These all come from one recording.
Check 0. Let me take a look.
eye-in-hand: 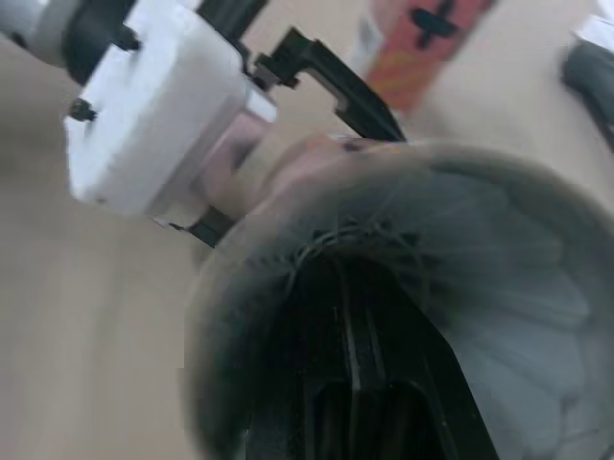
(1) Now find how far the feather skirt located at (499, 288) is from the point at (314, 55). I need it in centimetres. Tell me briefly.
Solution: Approximately 11.1 centimetres.
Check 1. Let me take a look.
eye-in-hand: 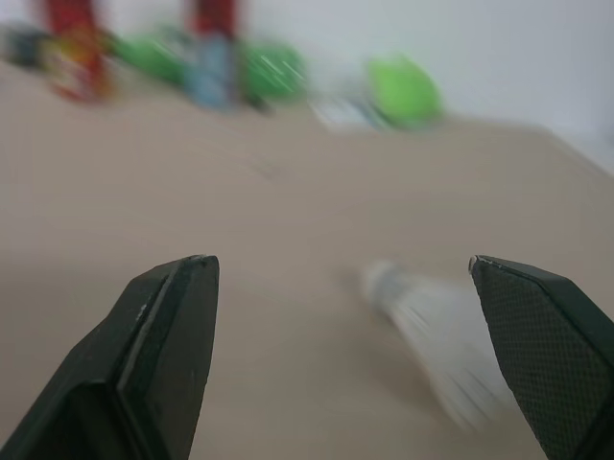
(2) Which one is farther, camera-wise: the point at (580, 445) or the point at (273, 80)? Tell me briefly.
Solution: the point at (273, 80)
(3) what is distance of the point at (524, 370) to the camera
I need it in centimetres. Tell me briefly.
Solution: Approximately 7.8 centimetres.
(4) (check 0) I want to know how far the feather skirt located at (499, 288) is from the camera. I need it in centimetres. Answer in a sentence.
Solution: The depth is 8.6 centimetres.
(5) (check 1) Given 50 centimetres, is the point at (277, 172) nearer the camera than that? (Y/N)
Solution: Y
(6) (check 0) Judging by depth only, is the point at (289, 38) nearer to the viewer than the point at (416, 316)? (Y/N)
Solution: N
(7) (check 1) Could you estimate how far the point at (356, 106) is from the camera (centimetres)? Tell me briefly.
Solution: Looks like 50.0 centimetres.
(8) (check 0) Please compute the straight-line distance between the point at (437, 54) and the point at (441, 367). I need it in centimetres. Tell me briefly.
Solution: Around 23.0 centimetres.
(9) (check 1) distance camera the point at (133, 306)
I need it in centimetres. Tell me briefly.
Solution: 6.7 centimetres or so.
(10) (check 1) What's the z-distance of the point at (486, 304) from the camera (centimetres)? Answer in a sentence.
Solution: The camera is 9.6 centimetres from the point at (486, 304).
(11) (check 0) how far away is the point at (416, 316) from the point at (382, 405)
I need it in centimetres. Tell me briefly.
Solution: Around 1.7 centimetres, point to point.
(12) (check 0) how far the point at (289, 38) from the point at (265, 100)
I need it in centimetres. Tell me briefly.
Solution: Somewhere around 7.1 centimetres.
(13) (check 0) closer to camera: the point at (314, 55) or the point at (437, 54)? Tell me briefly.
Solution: Looks like the point at (314, 55).
